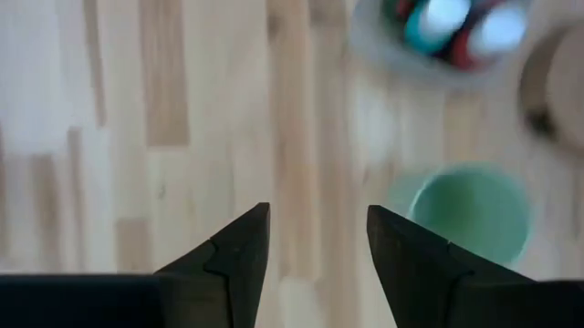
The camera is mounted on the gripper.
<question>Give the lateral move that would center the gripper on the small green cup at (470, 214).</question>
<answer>Looks like 121 mm right.</answer>
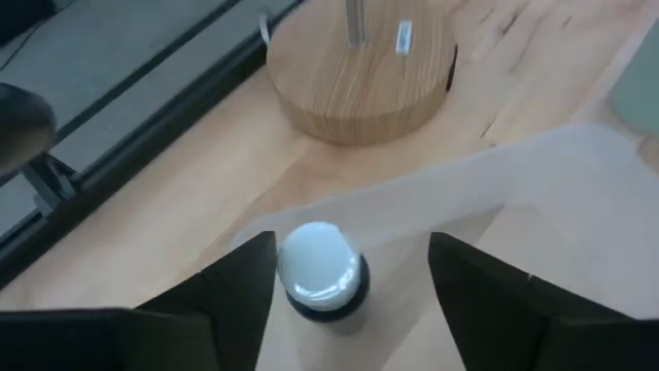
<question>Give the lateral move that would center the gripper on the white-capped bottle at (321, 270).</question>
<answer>Looks like 13 mm left.</answer>
